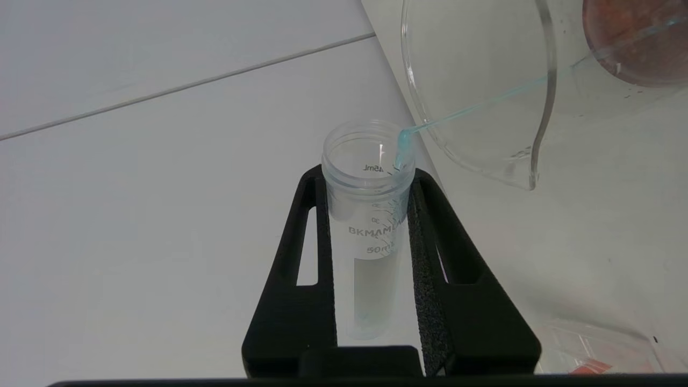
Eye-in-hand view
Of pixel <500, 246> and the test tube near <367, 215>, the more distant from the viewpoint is pixel <500, 246>.
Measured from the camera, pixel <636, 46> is 6.0 inches away.
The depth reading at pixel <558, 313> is 11.5 inches.
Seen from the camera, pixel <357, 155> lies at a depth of 5.1 inches.
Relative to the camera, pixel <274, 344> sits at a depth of 2.6 inches.
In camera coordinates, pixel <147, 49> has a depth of 15.0 inches.
